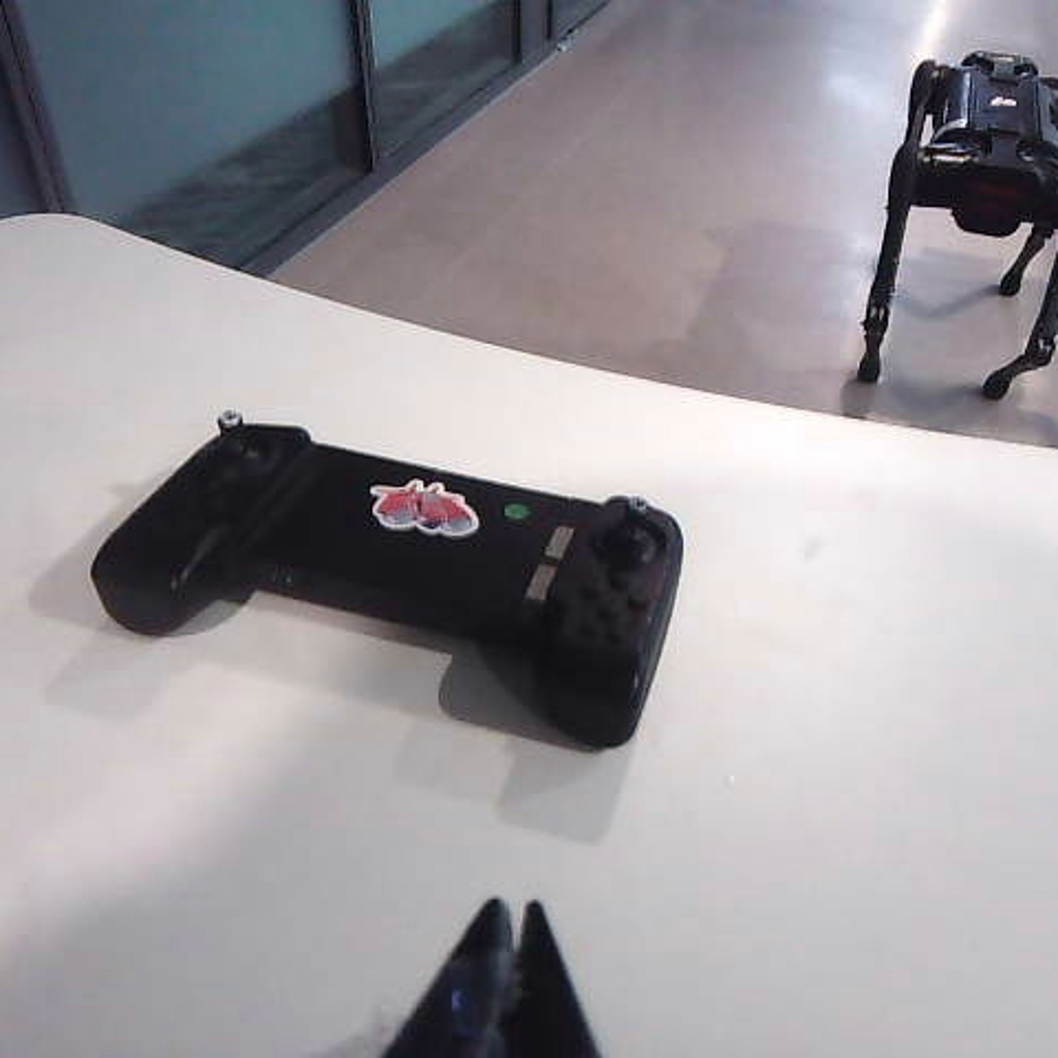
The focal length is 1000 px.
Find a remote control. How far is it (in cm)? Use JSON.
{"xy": [560, 578], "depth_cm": 38.3}
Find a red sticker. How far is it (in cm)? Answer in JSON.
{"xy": [413, 505], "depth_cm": 42.3}
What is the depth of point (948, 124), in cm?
168.0
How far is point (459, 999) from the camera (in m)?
0.081
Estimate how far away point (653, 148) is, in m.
2.657
